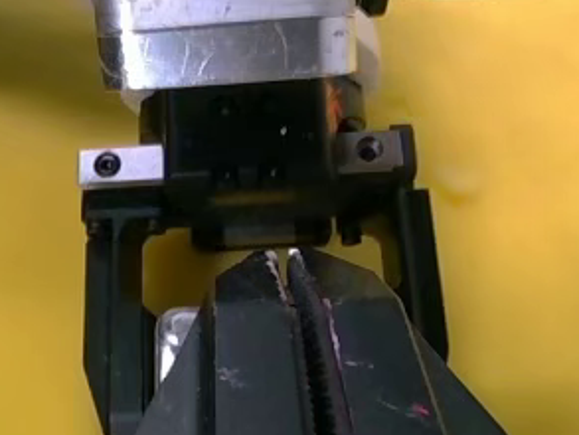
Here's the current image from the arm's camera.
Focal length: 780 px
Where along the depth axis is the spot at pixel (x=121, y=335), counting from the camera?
167 mm.
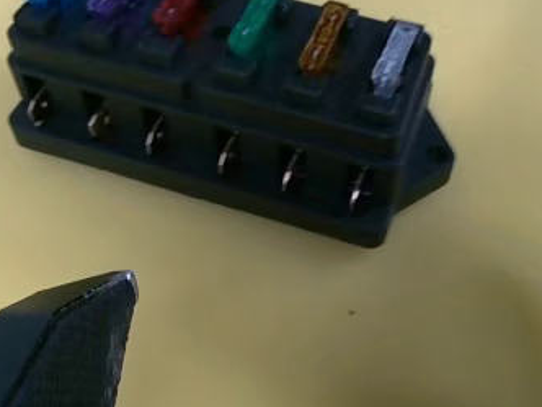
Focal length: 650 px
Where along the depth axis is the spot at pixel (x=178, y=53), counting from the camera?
139 mm.
